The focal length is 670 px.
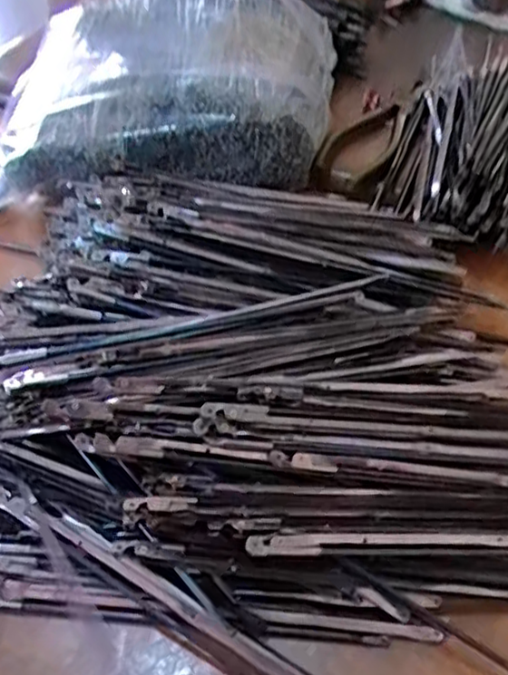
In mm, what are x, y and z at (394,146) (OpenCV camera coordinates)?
(99, -136, 471)

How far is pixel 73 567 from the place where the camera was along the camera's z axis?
276mm

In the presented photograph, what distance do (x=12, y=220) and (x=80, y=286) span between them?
167 millimetres

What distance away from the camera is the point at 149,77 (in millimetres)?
428

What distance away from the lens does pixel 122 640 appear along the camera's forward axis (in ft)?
0.863

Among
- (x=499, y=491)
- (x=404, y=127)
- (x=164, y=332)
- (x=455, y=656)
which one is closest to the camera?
(x=455, y=656)

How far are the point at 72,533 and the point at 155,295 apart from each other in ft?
0.386

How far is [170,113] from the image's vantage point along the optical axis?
0.428 metres

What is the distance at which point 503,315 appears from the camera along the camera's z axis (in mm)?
343

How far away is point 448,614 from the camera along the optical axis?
263 millimetres

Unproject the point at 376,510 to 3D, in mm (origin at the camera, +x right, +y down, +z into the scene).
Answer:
(49, 70, 269)

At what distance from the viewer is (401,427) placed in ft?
0.951

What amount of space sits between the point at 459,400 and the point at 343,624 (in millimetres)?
110

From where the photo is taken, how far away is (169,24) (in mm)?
502

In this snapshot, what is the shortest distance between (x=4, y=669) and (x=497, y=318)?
27.3 centimetres

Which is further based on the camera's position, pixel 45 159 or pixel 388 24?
pixel 388 24

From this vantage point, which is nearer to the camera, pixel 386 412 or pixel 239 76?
pixel 386 412

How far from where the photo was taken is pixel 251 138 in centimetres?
43.0

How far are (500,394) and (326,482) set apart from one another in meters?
0.098

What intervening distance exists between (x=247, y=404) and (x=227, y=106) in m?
0.225

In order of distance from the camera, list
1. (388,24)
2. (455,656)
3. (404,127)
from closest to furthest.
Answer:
(455,656), (404,127), (388,24)

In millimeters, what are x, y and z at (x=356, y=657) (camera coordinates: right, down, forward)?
(39, 121, 255)
